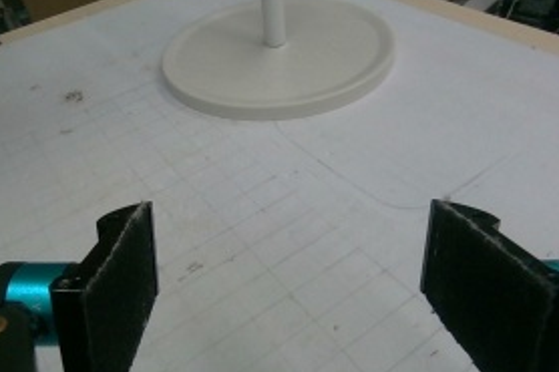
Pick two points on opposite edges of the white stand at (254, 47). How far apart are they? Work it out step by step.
Physical size ≈ 20.2 cm
Endpoints: (169, 47), (393, 47)
Size in pixels = 393 − 169 = 224 px
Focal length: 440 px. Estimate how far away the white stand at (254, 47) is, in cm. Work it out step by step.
Depth = focal length × physical size ÷ size in pixels = 440 × 20.2 ÷ 224 = 39.7 cm
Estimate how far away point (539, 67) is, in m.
0.342
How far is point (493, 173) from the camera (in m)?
0.267
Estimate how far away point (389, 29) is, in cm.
38.8
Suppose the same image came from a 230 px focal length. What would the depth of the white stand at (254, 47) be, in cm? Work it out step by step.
Depth = focal length × physical size ÷ size in pixels = 230 × 20.2 ÷ 224 = 20.7 cm
